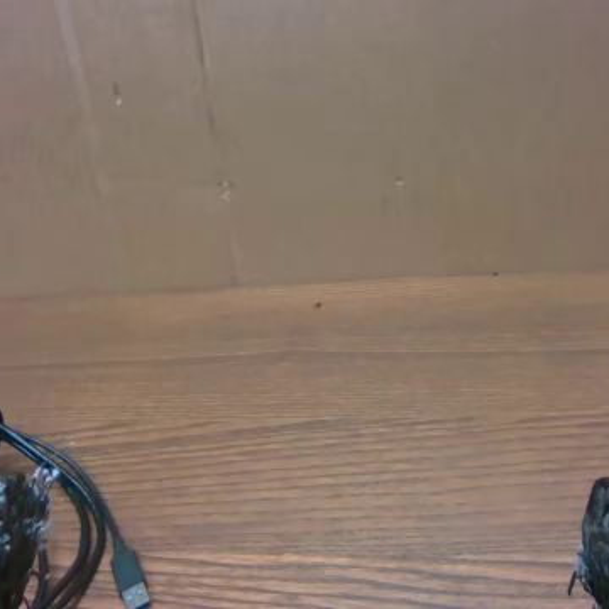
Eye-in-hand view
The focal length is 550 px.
lateral and vertical TCP move to the small connector at (131, 582):
102 millimeters to the left / 187 millimeters down
end effector approach distance the small connector at (131, 582):
131 millimeters
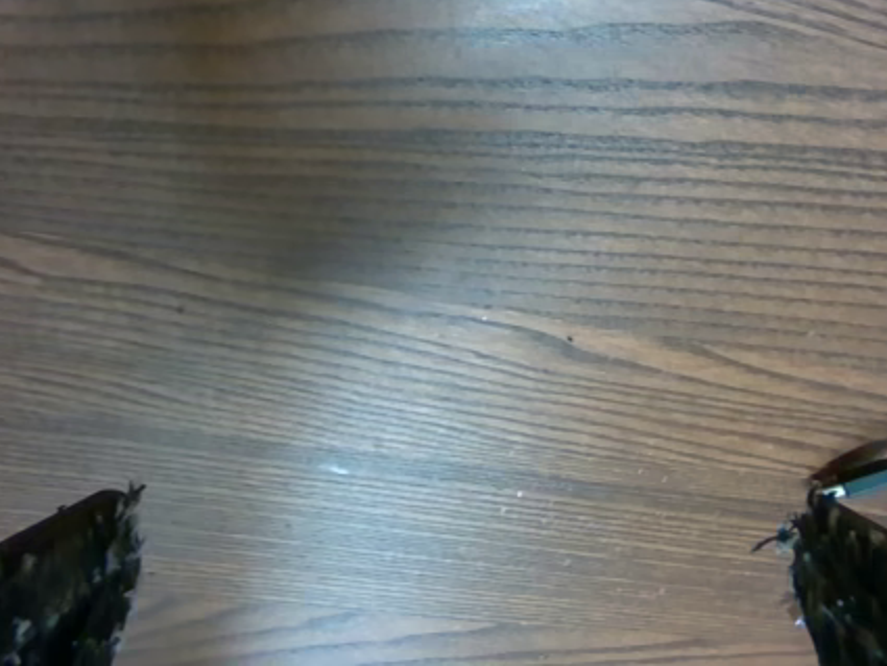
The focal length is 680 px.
end effector approach distance the small connector at (862, 479):
169 millimeters
